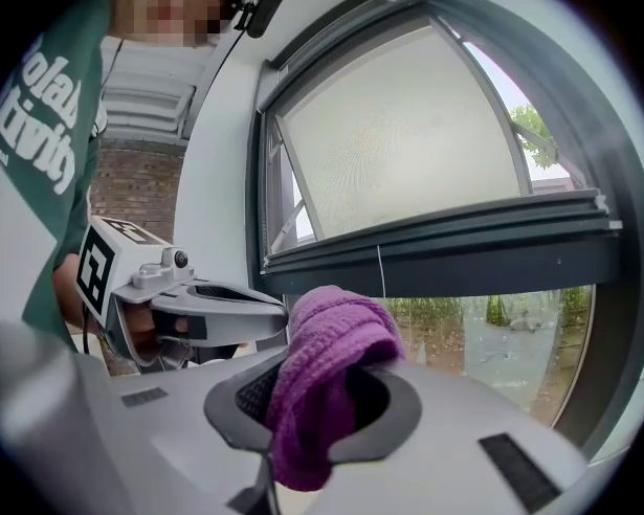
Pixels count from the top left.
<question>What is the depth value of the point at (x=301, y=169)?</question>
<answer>The depth is 68.0 centimeters.</answer>
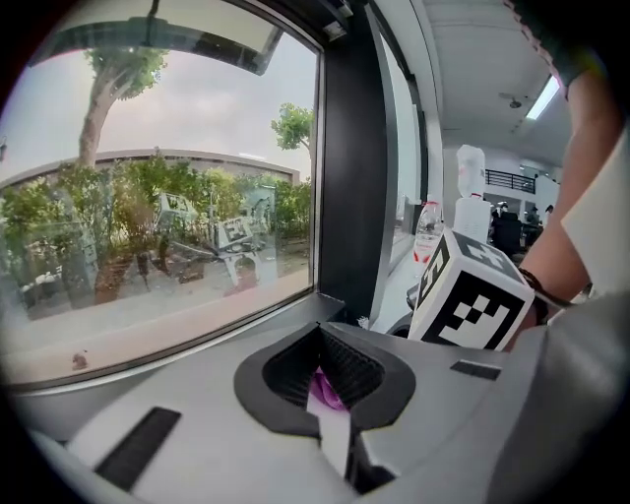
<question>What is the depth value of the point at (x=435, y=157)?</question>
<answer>The depth is 175.9 centimeters.</answer>
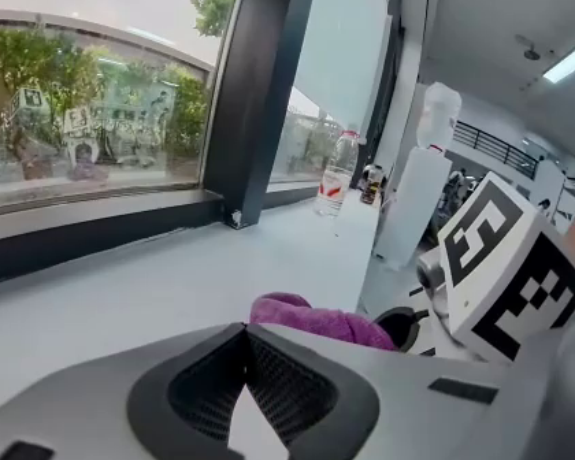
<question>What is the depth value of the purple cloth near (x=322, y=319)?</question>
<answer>The depth is 15.7 centimeters.</answer>
